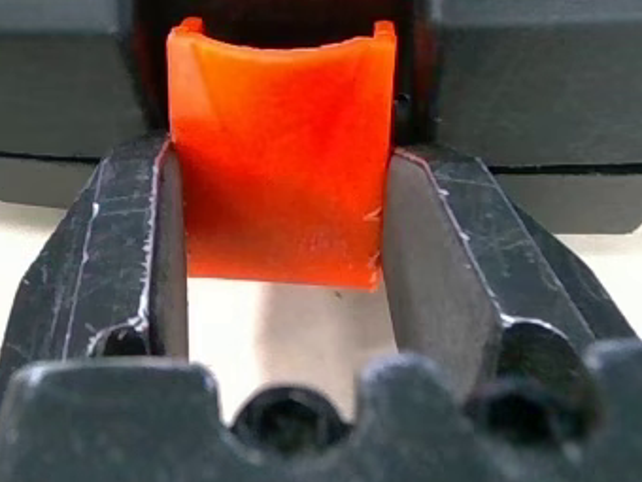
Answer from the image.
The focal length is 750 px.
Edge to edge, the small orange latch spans 2.7 centimeters.
